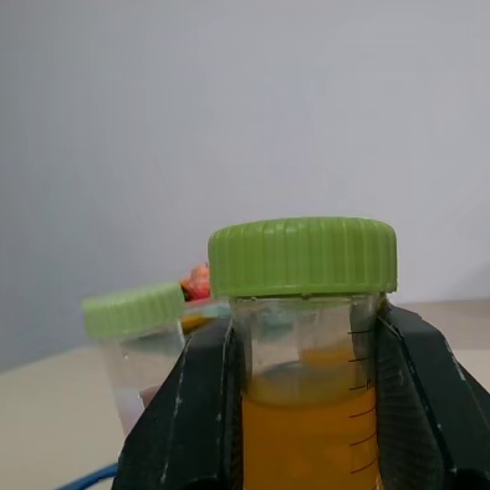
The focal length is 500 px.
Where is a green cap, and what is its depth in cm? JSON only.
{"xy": [295, 255], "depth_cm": 7.6}
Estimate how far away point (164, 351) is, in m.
0.16
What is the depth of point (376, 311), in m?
0.09
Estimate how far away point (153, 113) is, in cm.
80.2
